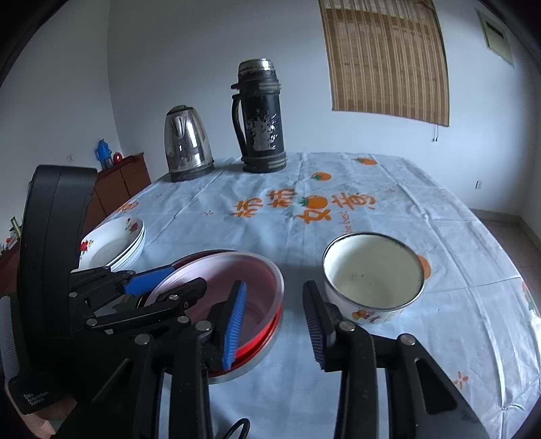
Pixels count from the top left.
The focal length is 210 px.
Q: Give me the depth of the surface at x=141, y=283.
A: 14.7 centimetres
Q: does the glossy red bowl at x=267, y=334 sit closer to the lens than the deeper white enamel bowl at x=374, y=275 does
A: yes
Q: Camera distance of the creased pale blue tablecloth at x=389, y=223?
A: 31.4 centimetres
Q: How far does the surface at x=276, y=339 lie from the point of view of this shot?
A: 17.9 centimetres
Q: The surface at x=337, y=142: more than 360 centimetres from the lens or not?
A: no
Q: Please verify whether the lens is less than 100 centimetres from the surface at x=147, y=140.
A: no
